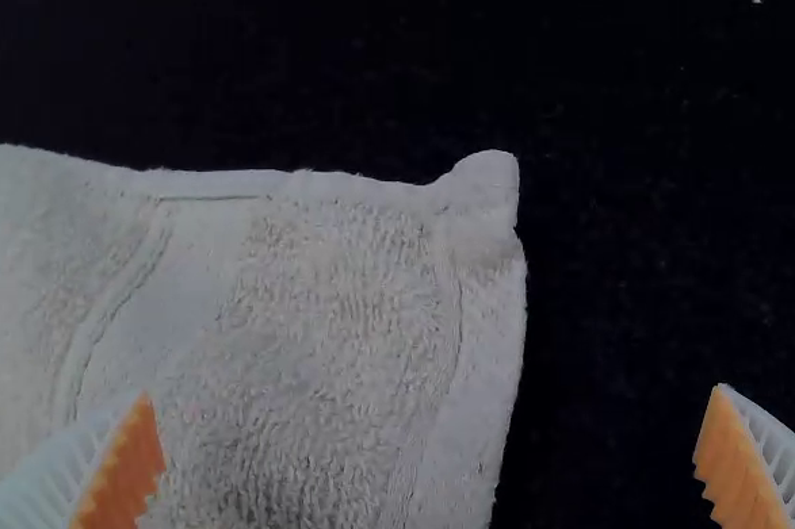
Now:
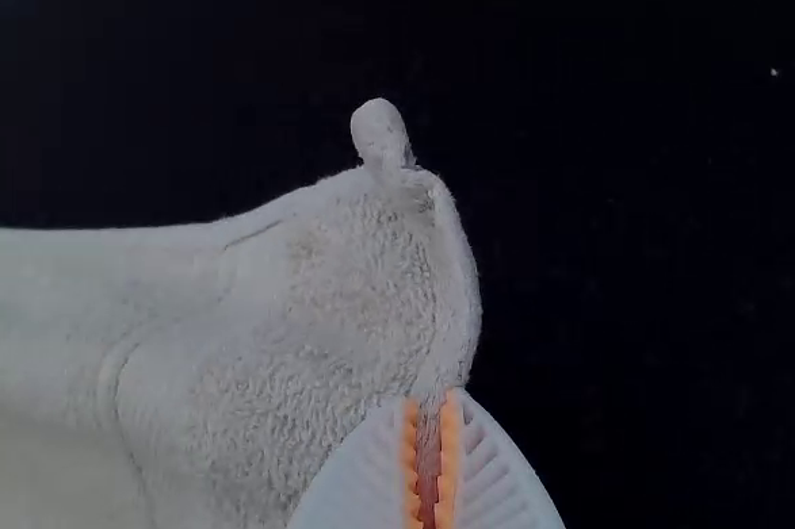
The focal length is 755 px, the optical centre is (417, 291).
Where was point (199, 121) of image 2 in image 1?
[11, 75]
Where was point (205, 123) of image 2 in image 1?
[16, 78]
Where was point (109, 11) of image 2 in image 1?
out of view
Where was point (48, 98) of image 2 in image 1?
out of view
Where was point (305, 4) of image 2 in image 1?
out of view
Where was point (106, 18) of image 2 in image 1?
out of view
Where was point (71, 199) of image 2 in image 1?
out of view
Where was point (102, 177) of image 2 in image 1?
out of view
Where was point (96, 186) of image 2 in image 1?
out of view
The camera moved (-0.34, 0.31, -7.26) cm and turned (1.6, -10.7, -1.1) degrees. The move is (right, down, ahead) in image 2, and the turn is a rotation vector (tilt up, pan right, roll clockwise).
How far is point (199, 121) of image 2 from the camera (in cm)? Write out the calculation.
Same point in image 1: (11, 75)
Lens distortion: too large to triangulate
Depth ≈ 32.1 cm
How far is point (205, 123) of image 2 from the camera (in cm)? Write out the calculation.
Same point in image 1: (16, 78)
Lens distortion: too large to triangulate
Depth ≈ 31.8 cm
